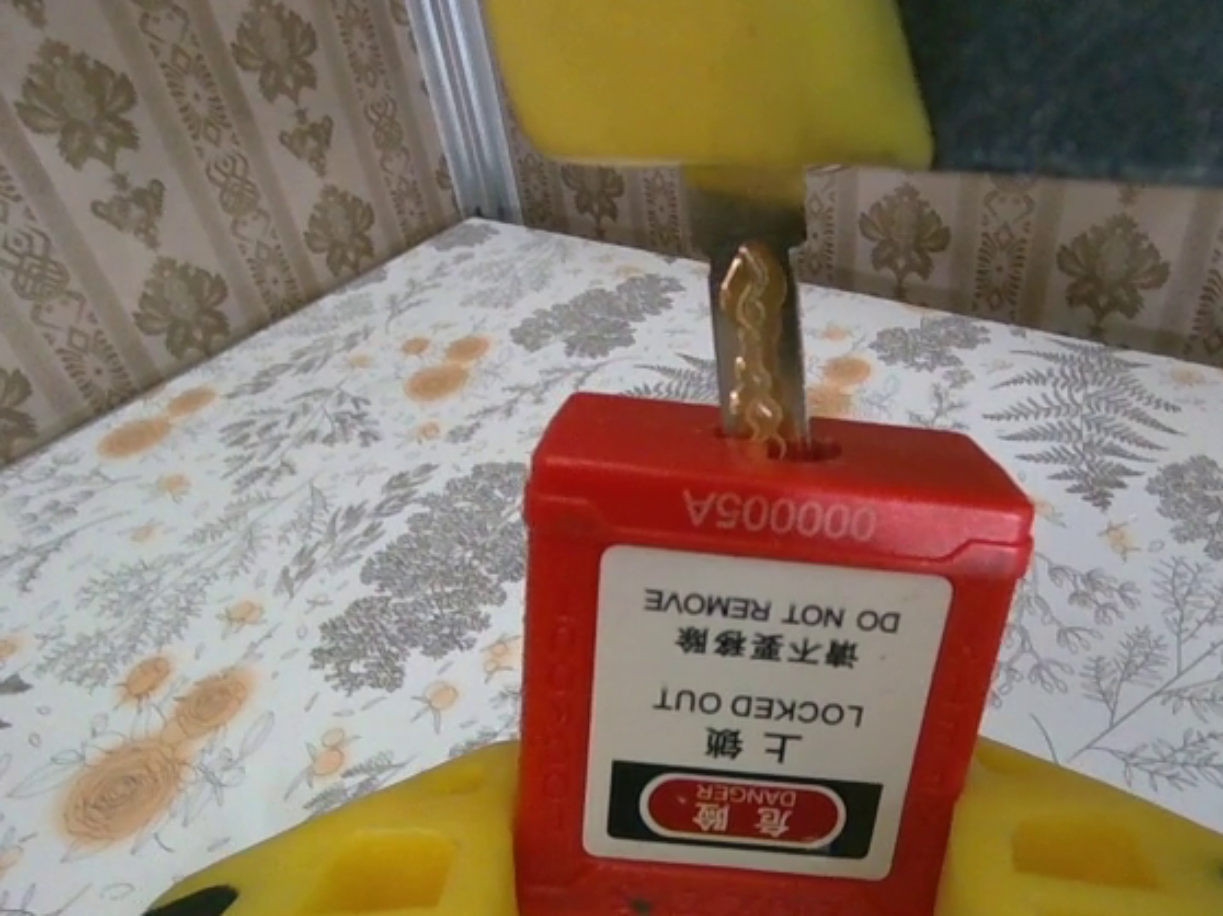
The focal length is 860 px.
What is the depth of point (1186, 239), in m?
0.512
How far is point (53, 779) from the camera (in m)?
0.328
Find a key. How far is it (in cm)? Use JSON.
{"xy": [757, 349], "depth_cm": 6.7}
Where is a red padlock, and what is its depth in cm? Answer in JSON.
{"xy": [766, 667], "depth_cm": 6.7}
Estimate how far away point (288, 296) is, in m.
0.667
